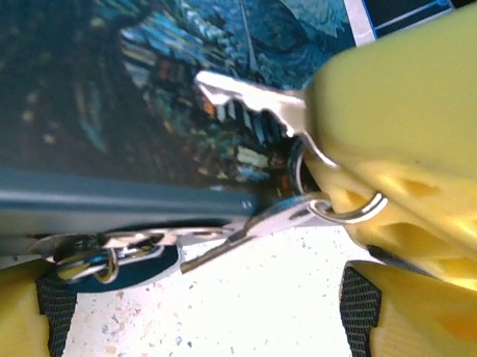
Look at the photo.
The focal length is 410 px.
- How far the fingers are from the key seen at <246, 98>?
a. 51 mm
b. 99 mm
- a.
